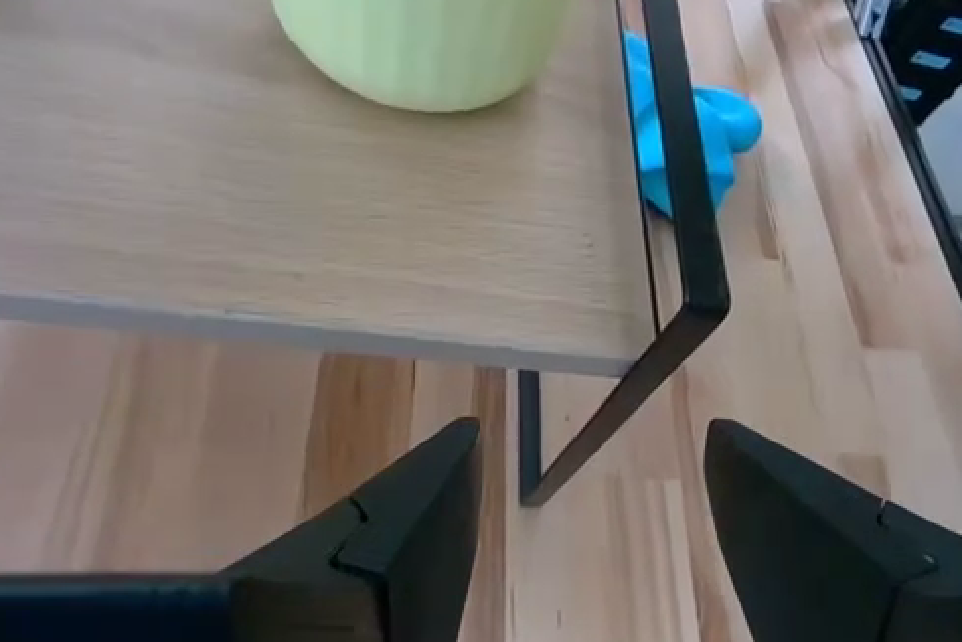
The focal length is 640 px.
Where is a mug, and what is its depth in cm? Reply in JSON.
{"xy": [421, 36], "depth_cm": 15.5}
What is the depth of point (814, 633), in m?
0.073
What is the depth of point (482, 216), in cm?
17.6
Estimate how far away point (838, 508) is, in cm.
7.3
